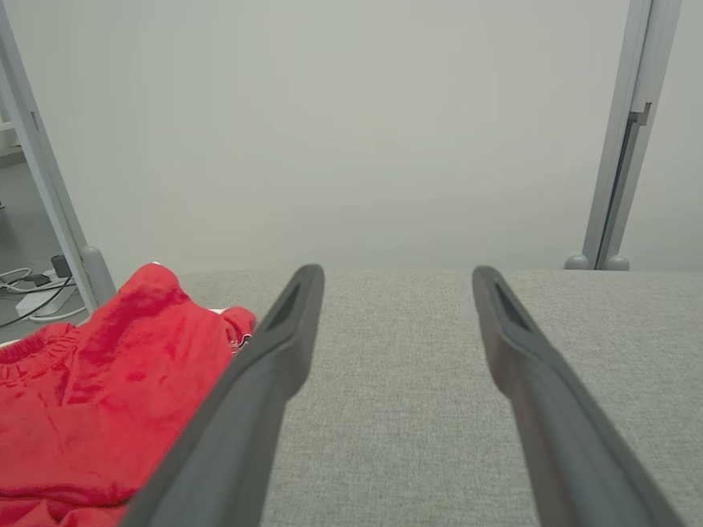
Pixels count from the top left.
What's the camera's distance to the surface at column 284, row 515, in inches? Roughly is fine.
8 in
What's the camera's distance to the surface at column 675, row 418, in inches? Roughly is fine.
8 in
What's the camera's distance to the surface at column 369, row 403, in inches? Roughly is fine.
10 in
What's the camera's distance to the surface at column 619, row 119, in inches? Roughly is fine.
21 in
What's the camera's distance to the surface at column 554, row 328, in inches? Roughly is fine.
12 in
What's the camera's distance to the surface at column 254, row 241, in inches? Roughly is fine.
31 in
